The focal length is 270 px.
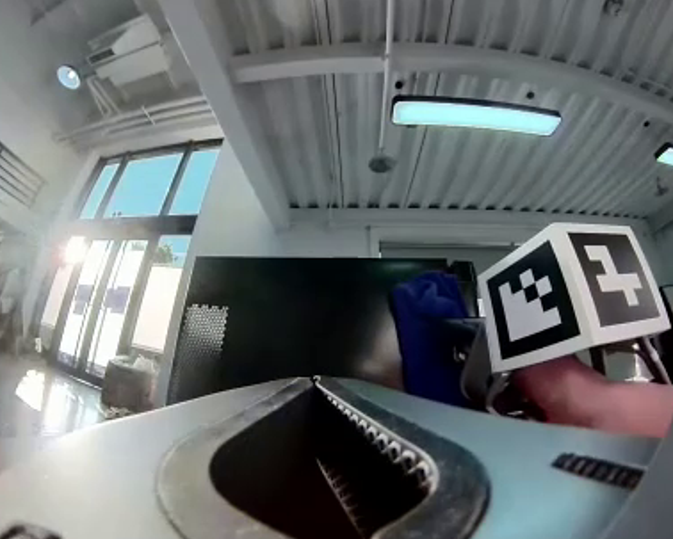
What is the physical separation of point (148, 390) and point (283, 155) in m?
3.01

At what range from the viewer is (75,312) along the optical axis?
336.0 centimetres

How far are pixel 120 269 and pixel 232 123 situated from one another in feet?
11.45

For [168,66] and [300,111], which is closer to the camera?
[300,111]

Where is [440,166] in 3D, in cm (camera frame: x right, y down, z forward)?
(104.9, -101.2, 249.9)

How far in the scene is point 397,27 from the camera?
1279 mm

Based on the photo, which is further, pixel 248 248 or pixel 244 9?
pixel 248 248

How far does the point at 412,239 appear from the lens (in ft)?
10.71

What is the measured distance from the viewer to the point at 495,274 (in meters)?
0.16

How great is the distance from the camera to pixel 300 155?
2418 mm

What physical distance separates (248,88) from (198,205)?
2836 mm

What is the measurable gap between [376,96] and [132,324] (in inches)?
162.04

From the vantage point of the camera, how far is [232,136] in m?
1.84

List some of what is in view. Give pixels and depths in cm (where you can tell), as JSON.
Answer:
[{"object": "cloth", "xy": [429, 333]}, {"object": "fridge", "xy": [278, 315], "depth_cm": 32.4}]

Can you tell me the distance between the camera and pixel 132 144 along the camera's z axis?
4.44 metres

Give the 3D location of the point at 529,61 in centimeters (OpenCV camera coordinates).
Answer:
(133.1, -135.3, 130.8)

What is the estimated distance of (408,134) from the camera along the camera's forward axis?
2134 mm

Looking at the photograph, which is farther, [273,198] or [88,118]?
[88,118]
